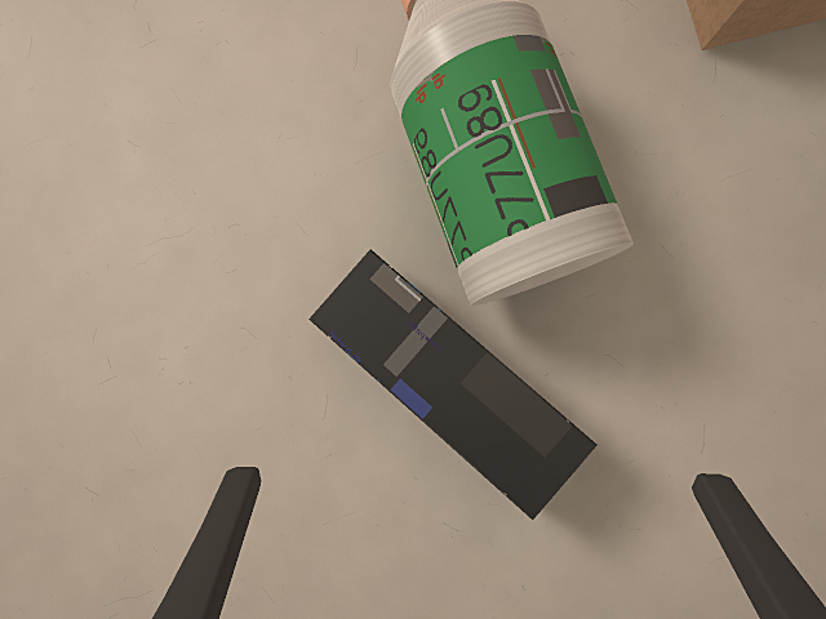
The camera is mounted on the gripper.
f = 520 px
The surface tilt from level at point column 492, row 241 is 38 degrees.
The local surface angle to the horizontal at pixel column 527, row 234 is 16 degrees.
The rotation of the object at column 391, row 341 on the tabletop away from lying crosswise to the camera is 41 degrees.
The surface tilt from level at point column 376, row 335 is 0 degrees.
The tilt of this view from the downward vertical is 6 degrees.
